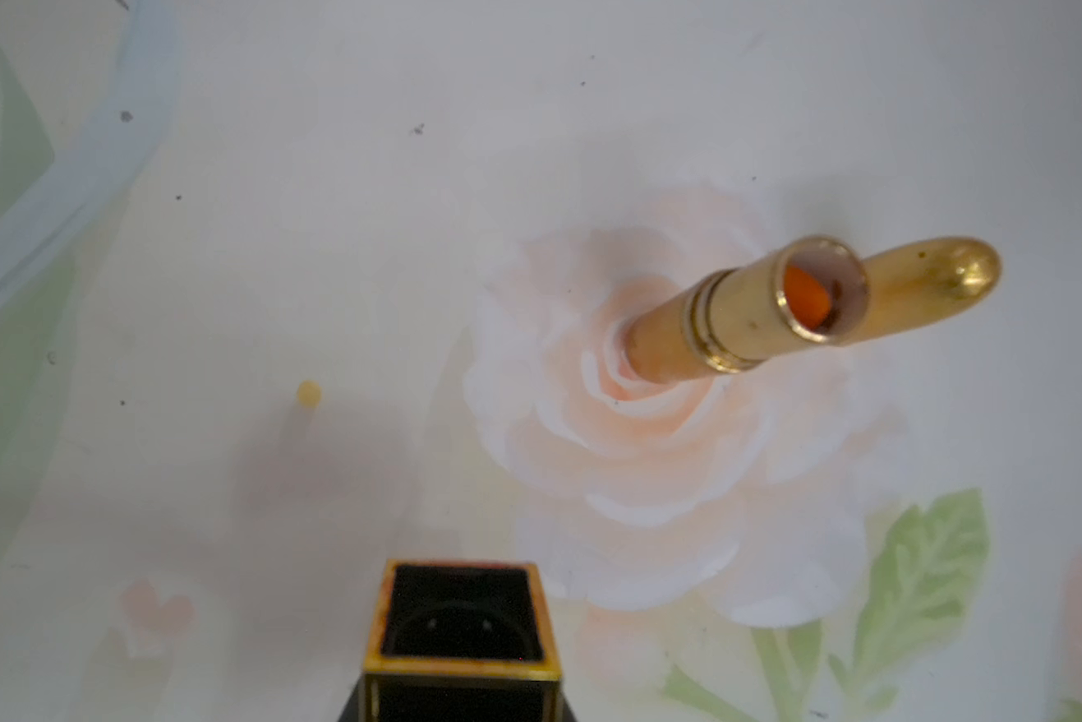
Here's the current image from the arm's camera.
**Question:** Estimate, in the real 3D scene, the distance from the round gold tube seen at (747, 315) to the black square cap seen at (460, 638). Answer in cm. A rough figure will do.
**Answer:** 7 centimeters.

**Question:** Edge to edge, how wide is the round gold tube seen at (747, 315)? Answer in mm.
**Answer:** 17 millimeters.

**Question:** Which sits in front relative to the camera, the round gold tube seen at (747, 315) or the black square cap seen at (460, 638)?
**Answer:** The black square cap.

